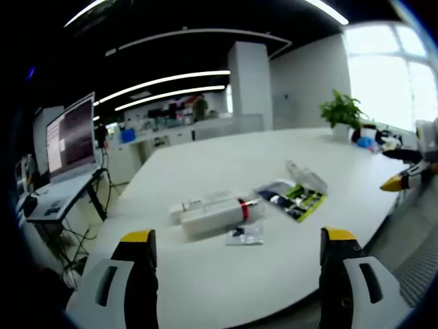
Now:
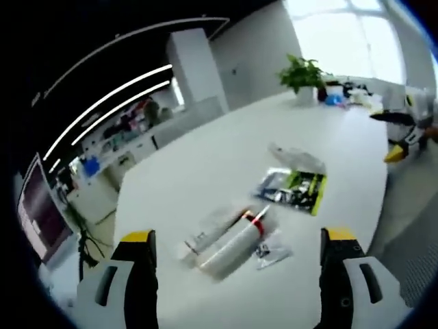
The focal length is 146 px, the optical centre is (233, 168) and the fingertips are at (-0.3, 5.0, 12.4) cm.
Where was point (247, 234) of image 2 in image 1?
[233, 212]
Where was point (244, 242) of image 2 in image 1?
[227, 218]
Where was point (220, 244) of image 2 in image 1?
[208, 210]
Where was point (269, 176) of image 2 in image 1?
[274, 183]
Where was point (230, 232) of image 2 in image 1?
[220, 205]
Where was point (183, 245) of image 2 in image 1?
[179, 205]
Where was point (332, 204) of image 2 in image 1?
[322, 218]
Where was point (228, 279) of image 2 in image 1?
[199, 242]
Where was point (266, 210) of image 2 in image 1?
[257, 201]
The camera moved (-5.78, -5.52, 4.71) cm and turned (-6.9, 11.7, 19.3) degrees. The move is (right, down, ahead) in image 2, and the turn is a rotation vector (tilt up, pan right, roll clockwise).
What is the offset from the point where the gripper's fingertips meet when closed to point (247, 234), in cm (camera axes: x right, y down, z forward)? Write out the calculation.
In image 1: (233, 212)
Lens distortion: too large to triangulate
Estimated depth ≈ 22.1 cm
Right of the camera ≈ 2.3 cm
Down from the camera ≈ 10.8 cm
From the fingertips = (right, down, depth) - fingertips = (2.3, 10.8, 22.1) - (-0.3, 5.0, 12.4) = (2.6, 5.8, 9.7) cm
Is that point where the fingertips would close? no
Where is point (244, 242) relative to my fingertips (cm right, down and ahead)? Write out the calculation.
In image 1: (227, 218)
Lens distortion: too large to triangulate
Estimated depth ≈ 21.9 cm
Right of the camera ≈ 1.9 cm
Down from the camera ≈ 12.3 cm
From the fingertips = (right, down, depth) - fingertips = (1.9, 12.3, 21.9) - (-0.3, 5.0, 12.4) = (2.2, 7.3, 9.5) cm
Is that point where the fingertips would close? no
